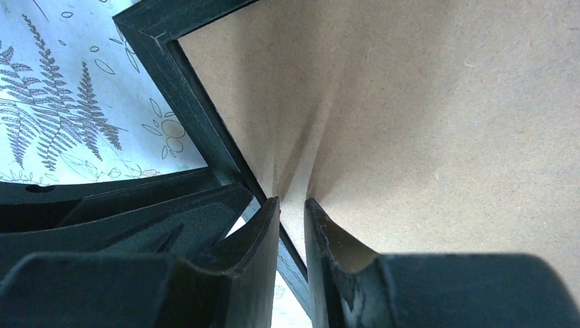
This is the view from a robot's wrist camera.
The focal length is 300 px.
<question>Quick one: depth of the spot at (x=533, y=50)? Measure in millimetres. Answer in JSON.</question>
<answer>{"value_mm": 94}</answer>
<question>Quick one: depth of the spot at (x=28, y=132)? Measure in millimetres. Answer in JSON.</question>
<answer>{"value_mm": 173}</answer>
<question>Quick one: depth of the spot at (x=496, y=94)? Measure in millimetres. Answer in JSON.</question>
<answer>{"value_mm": 103}</answer>
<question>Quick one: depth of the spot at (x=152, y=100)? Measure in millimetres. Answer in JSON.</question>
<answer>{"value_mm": 143}</answer>
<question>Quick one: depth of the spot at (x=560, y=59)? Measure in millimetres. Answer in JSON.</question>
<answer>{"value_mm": 94}</answer>
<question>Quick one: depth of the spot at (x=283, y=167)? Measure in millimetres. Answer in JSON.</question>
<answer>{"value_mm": 140}</answer>
